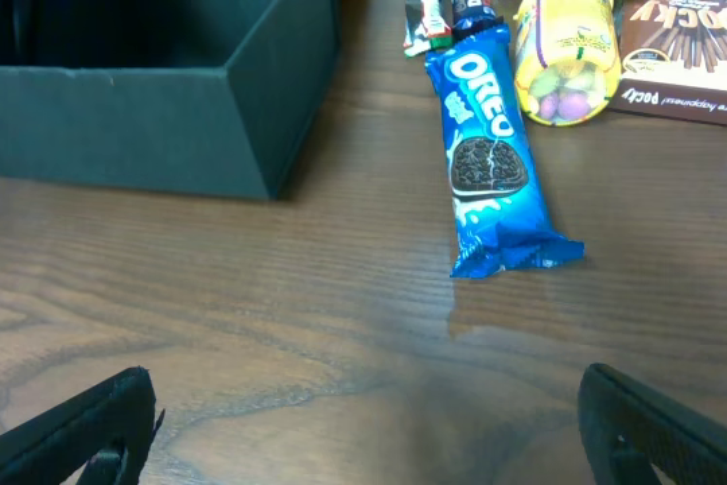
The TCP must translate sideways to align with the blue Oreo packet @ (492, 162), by 6.3 centimetres right.
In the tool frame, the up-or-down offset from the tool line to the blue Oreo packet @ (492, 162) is 1.8 centimetres up.
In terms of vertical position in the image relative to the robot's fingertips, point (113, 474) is further down.
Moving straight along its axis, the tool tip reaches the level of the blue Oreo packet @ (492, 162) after 13.5 centimetres.
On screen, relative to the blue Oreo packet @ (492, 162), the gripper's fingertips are lower.
